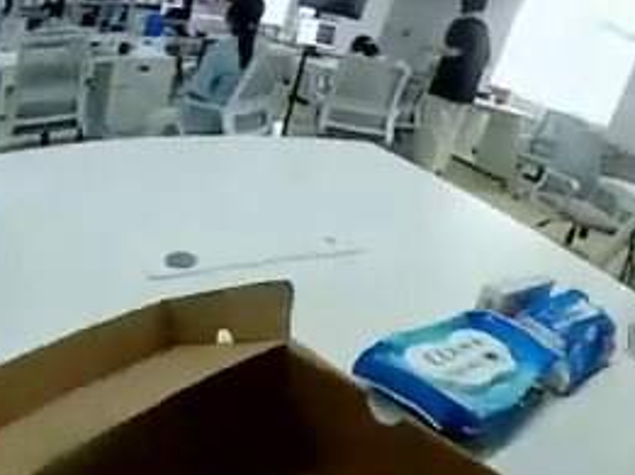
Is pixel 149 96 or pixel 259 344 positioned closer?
pixel 259 344

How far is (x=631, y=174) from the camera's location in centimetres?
369.5

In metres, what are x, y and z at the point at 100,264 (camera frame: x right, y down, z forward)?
(-0.250, 0.016, 0.549)

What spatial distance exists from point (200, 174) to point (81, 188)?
0.698ft

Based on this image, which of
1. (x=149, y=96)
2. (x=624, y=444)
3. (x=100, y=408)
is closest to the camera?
(x=100, y=408)

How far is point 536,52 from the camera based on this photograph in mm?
4503

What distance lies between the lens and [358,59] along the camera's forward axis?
2867 mm

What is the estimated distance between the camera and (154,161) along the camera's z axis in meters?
0.91

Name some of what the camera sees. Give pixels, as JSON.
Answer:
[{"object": "white table", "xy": [59, 237]}]

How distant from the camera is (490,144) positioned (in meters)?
4.41

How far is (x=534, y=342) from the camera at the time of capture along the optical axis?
0.45m

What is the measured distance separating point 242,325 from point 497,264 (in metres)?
0.50

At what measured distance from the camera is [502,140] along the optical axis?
431.2cm

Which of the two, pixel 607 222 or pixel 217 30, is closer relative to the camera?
pixel 607 222

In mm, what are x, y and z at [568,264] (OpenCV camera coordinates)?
(435, 38, 821)

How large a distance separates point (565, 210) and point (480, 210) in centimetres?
204.1

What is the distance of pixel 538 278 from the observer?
0.55 metres

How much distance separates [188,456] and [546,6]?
5.28m
